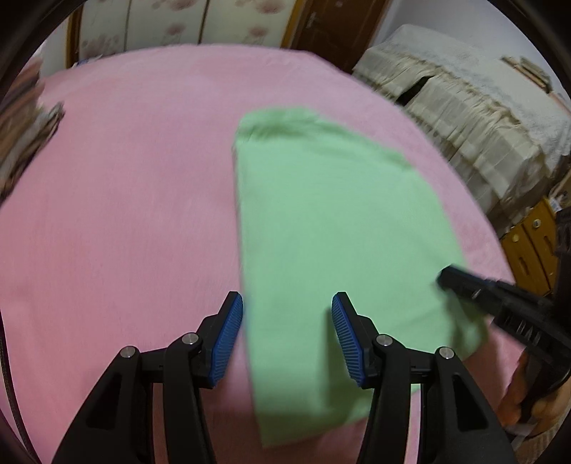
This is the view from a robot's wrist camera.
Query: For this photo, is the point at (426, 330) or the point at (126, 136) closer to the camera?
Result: point at (426, 330)
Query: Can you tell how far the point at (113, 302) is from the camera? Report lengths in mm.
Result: 101
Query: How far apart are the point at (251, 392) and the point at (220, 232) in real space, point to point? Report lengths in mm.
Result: 104
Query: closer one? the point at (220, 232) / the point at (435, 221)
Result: point at (220, 232)
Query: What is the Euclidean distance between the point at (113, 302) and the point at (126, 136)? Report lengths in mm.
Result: 194
